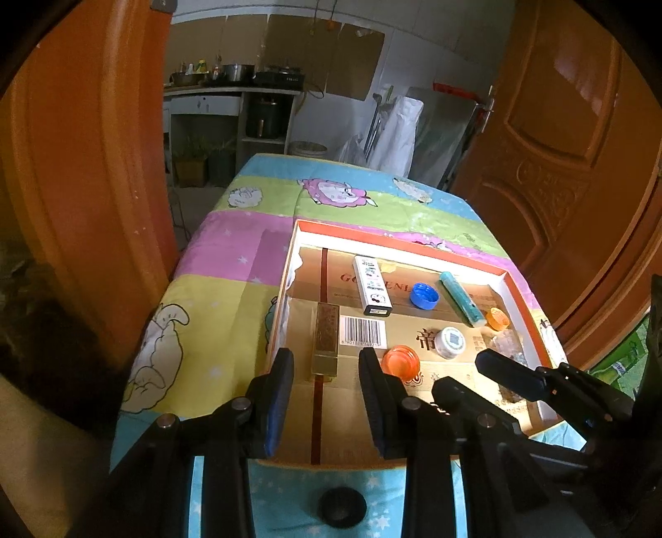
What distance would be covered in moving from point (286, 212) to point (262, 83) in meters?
1.42

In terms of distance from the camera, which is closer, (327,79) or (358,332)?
(358,332)

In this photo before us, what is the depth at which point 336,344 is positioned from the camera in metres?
0.18

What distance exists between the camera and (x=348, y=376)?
186 mm

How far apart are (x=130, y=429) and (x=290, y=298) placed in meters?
0.17

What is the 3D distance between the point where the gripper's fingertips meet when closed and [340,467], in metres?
0.08

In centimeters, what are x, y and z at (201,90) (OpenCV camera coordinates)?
(-76.7, -119.9, 103.8)

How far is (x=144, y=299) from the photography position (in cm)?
17.9

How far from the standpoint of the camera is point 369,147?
1.62 m

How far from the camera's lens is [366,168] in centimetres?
53.5

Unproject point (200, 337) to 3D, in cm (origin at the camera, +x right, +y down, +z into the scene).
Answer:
(-10.2, 3.8, 18.1)

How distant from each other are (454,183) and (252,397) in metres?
1.29

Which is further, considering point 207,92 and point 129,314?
point 207,92

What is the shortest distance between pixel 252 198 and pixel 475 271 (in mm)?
330

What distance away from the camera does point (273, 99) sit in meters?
1.26

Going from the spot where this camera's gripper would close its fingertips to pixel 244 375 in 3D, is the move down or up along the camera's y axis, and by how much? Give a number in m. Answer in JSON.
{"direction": "down", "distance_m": 0.029}

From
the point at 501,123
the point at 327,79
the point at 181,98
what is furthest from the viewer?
the point at 327,79

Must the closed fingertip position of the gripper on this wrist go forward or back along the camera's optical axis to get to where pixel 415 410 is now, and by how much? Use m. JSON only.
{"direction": "back", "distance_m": 0.058}

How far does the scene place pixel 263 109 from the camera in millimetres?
1290

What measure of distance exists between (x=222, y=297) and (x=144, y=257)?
0.08 m

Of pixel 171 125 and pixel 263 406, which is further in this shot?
pixel 171 125

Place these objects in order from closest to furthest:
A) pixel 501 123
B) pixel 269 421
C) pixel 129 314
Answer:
pixel 269 421 < pixel 129 314 < pixel 501 123

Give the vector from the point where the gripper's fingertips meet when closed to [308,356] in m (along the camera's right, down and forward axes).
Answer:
(-0.015, 0.016, 0.058)

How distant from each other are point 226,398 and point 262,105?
1707mm

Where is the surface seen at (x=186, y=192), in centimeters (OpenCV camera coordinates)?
(-99.3, -67.9, 148.7)

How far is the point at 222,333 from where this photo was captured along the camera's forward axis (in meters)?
0.19

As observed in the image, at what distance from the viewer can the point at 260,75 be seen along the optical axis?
109.2cm
